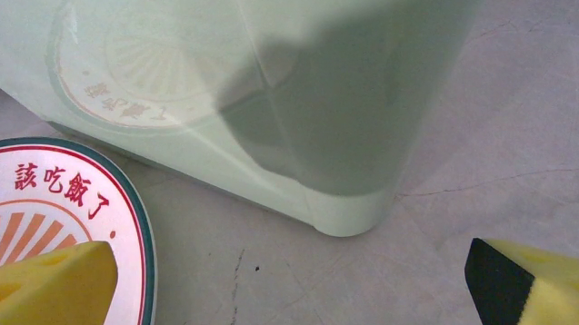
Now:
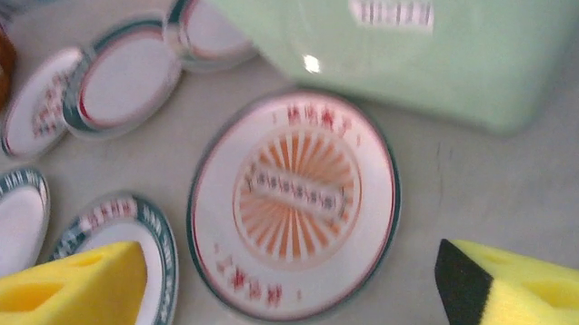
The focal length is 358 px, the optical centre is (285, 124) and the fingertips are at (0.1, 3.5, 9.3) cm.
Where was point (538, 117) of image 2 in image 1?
[388, 216]
